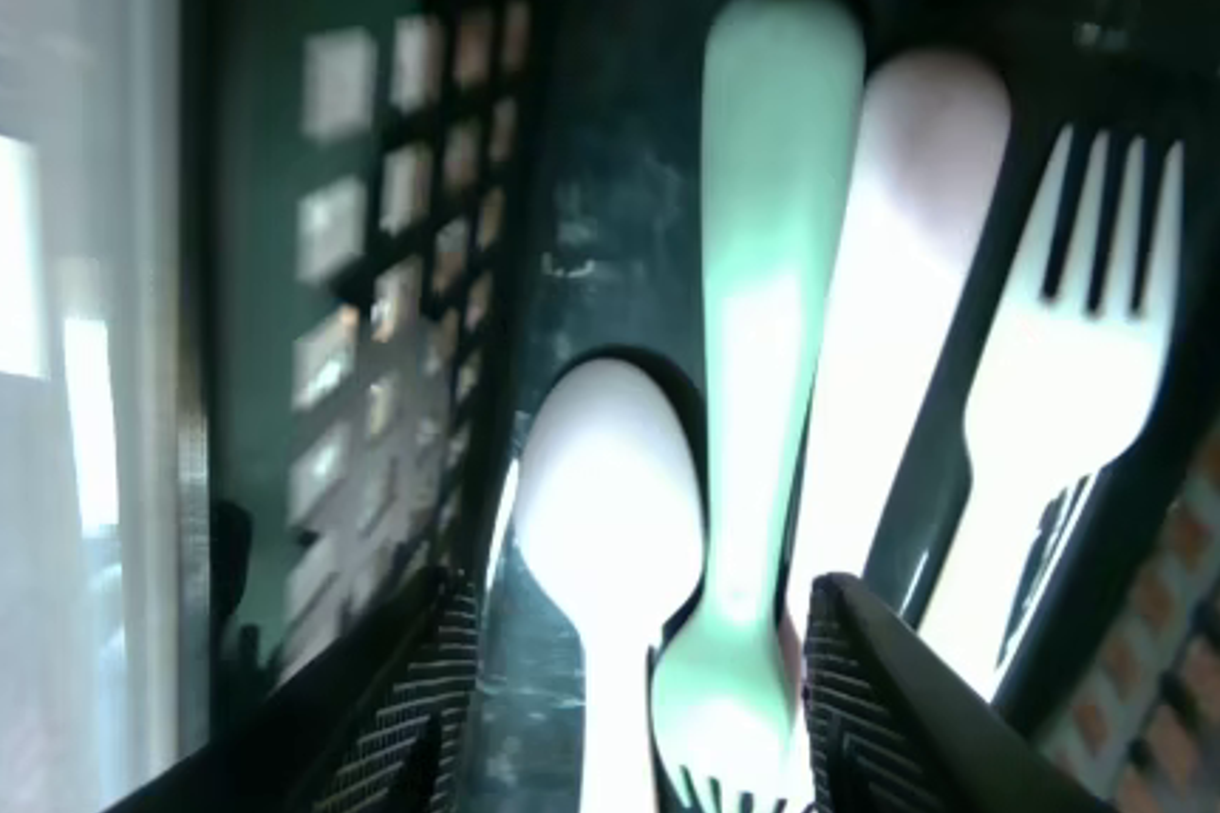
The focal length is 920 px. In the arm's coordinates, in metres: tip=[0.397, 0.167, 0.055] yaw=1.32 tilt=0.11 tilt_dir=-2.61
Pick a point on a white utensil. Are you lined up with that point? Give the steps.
White utensil: at (607, 494)
Spot straight below the gripper: (662, 399)
Gap right in the picture ≈ -0.009 m
Gap up in the picture ≈ -0.017 m
Picture right, in the arm's axes = (cos(yaw), sin(yaw)) = (cos(1.32), sin(1.32)) = (0.248, 0.969)
Picture up, in the arm's axes = (-sin(yaw), cos(yaw)) = (-0.969, 0.248)
Move = gap right × picture right + gap up × picture up = -0.009 × (0.248, 0.969) + (-0.017) × (-0.969, 0.248) = (0.014, -0.013) m
Goal = tip + move = (0.397, 0.167) + (0.014, -0.013) = (0.411, 0.154) m
Distance to move = √(0.014² + (-0.013)²) = 0.019 m
Lined up (within 0.02 m)? 0.019 < 0.02, so yes
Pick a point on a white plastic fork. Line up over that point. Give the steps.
White plastic fork: at (1074, 352)
Spot straight below the gripper: (662, 399)
Gap right in the picture ≈ 0.061 m
Gap up in the picture ≈ 0.012 m
Picture right, in the arm's axes = (cos(yaw), sin(yaw)) = (cos(1.32), sin(1.32)) = (0.248, 0.969)
Picture up, in the arm's axes = (-sin(yaw), cos(yaw)) = (-0.969, 0.248)
Move = gap right × picture right + gap up × picture up = 0.061 × (0.248, 0.969) + 0.012 × (-0.969, 0.248) = (0.003, 0.062) m
Goal = tip + move = (0.397, 0.167) + (0.003, 0.062) = (0.400, 0.229) m
Distance to move = √(0.003² + 0.062²) = 0.062 m
Lined up before the move (within 0.02 m)? 0.062 ≥ 0.02, so no
